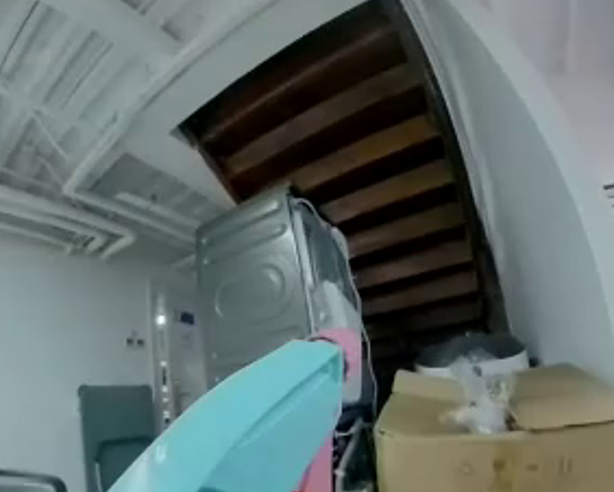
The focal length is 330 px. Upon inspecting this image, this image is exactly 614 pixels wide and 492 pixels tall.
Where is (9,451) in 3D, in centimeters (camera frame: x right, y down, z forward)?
(-172.6, 114.1, 115.5)

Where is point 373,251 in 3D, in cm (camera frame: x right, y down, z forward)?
(43.0, 2.9, 222.5)

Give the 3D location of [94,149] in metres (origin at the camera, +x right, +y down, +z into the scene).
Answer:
(-1.086, -0.584, 1.563)

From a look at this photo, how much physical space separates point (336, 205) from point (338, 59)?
0.83m

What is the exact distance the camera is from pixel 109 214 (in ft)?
7.08

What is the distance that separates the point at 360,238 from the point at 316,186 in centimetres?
47.7

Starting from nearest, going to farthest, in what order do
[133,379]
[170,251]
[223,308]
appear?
[223,308]
[133,379]
[170,251]

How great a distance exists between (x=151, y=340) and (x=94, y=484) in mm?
1301

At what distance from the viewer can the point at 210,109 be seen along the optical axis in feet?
6.05

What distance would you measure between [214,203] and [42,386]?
5.812 ft

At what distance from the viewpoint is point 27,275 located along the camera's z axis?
5.816 feet

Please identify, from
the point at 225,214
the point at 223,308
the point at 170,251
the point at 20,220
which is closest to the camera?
the point at 223,308

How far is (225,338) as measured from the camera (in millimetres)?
1173

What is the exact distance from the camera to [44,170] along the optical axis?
183.8 centimetres

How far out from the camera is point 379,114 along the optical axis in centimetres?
179.9

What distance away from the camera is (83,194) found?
71.58 inches

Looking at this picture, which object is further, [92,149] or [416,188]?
[416,188]

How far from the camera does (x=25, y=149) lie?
1.63 meters

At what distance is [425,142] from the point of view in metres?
1.82

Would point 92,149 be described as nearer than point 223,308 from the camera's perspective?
No

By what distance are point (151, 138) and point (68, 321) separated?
1.42 m

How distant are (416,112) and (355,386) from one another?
1437mm
